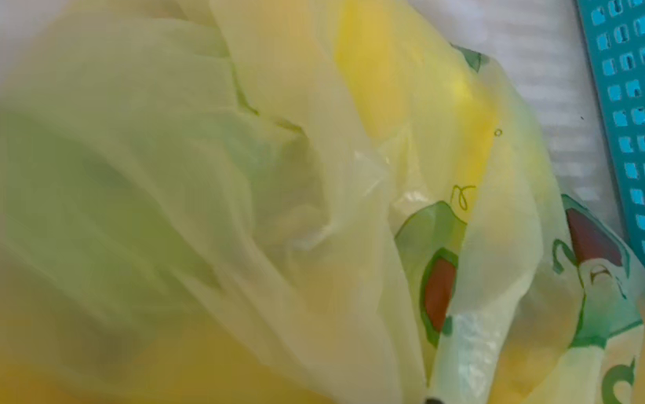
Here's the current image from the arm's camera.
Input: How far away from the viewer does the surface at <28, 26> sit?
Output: 179 millimeters
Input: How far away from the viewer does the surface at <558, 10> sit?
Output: 220 millimeters
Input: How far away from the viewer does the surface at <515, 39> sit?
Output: 215 millimeters
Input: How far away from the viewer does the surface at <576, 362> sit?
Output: 138 millimeters
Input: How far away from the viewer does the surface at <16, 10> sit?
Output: 178 millimeters
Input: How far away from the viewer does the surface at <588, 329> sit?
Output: 144 millimeters
